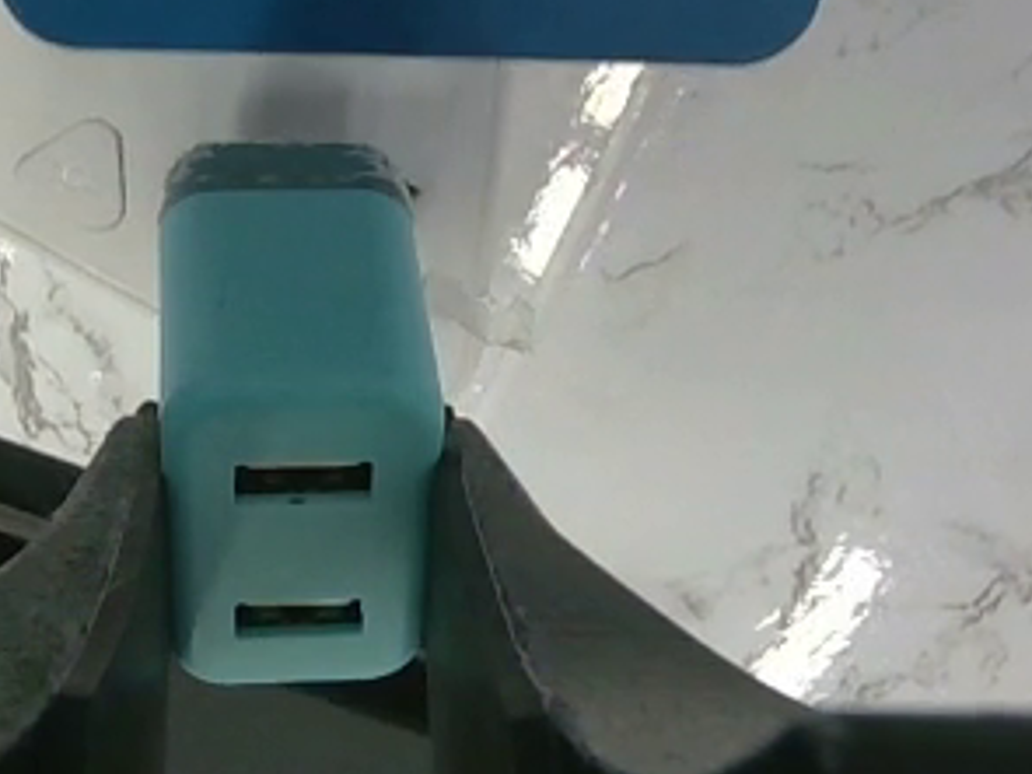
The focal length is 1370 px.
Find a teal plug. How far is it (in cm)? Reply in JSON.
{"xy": [299, 341], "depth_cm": 12.6}
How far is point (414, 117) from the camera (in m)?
0.199
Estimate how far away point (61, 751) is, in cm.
7.0
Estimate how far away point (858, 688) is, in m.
0.251
